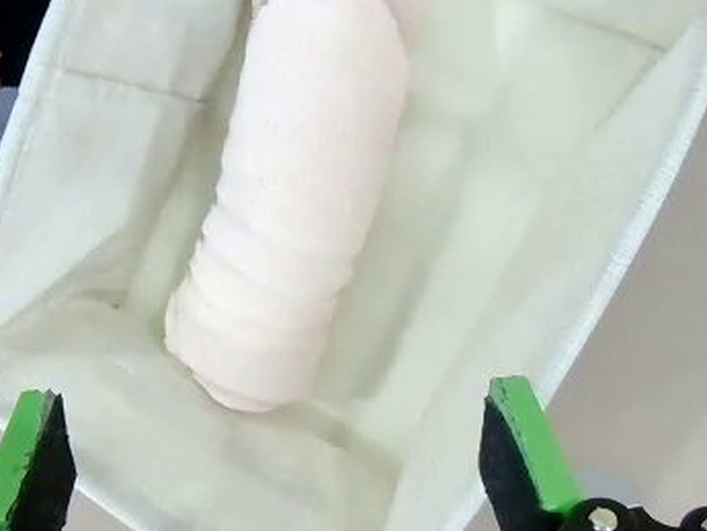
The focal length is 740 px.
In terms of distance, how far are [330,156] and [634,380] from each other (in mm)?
183

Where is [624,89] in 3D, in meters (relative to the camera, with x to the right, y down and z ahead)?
(0.122, -0.076, 0.311)

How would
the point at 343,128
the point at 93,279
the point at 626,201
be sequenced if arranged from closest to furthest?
the point at 626,201 < the point at 343,128 < the point at 93,279

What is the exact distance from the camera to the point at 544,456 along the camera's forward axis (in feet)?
0.383

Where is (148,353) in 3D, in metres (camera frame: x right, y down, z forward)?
(-0.101, 0.045, 0.359)

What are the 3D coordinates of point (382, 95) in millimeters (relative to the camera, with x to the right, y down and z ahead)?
(13, -71, 306)

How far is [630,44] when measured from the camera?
11.97 inches

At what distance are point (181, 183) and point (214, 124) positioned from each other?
0.113 ft

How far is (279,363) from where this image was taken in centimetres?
34.6

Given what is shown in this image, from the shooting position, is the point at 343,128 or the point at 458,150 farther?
the point at 458,150

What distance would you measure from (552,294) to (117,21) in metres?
0.190

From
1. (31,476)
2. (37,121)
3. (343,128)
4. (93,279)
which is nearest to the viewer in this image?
(31,476)

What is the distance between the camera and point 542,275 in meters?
0.284

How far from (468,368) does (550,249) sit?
7.1cm

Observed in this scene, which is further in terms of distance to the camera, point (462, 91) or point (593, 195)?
point (462, 91)

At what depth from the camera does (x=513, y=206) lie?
1.125 ft

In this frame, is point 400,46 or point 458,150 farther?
point 458,150

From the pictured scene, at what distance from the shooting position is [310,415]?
384 millimetres

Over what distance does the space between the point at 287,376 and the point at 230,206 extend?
0.288 ft

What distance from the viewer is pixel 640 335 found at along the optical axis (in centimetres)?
34.0

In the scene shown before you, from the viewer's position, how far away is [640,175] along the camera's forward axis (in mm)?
217

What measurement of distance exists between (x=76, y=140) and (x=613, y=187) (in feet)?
0.666

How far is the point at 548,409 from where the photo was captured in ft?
1.187
